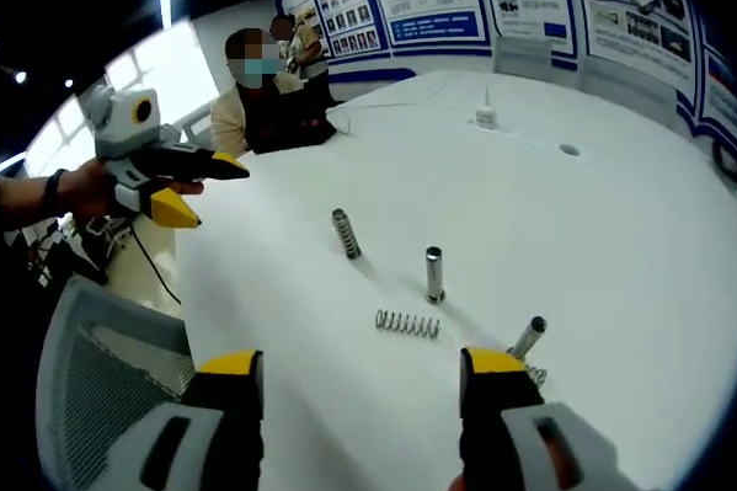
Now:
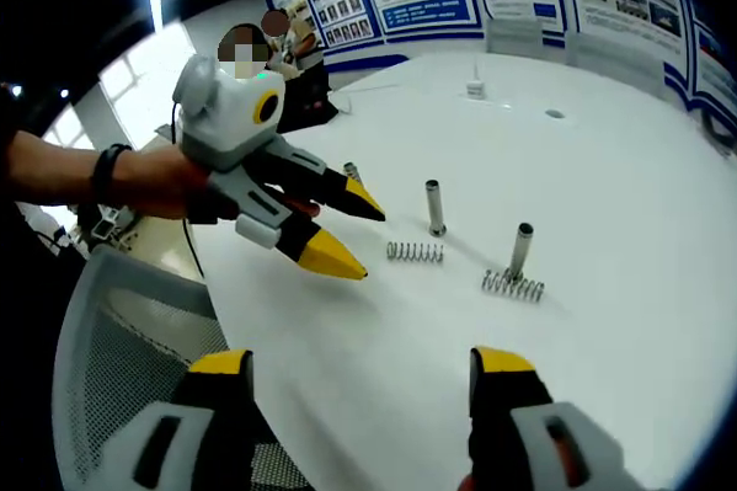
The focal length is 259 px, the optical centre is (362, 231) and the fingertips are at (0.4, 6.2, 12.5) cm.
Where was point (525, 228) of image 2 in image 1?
[538, 325]
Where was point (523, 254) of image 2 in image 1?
[529, 346]
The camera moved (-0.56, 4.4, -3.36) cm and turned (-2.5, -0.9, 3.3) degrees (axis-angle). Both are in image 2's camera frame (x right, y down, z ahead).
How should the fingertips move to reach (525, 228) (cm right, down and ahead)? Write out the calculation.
In image 1: (538, 325)
Lens distortion: too large to triangulate
Estimated depth ≈ 14.9 cm
Right of the camera ≈ 10.9 cm
Down from the camera ≈ -0.2 cm
From the fingertips = (right, down, depth) - fingertips = (10.9, -0.2, 14.9) - (0.4, 6.2, 12.5) = (10.5, -6.4, 2.4) cm
If I closed now, would that point be between the fingertips? no
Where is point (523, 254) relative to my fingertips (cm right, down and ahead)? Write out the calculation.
In image 1: (529, 346)
Lens distortion: too large to triangulate
Estimated depth ≈ 16.0 cm
Right of the camera ≈ 11.6 cm
Down from the camera ≈ 1.7 cm
From the fingertips = (right, down, depth) - fingertips = (11.6, 1.7, 16.0) - (0.4, 6.2, 12.5) = (11.2, -4.5, 3.5) cm
If I closed now, would that point be between the fingertips? no
